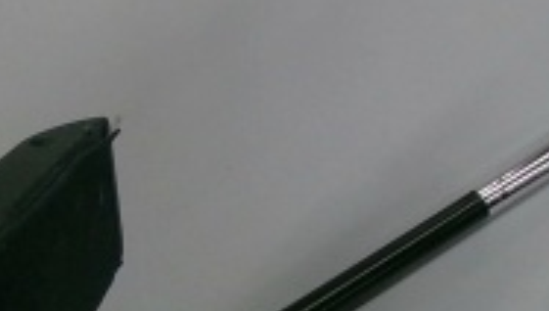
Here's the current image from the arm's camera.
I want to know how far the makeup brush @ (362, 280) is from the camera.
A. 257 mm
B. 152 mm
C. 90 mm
B
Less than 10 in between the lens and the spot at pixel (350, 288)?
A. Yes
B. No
A
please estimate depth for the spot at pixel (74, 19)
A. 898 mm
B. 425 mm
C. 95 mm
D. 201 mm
D
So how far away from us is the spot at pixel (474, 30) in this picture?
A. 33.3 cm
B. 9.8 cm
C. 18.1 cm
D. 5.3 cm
C
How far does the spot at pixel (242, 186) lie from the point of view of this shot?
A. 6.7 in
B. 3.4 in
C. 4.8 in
A
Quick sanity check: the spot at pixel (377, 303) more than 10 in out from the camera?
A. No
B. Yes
A
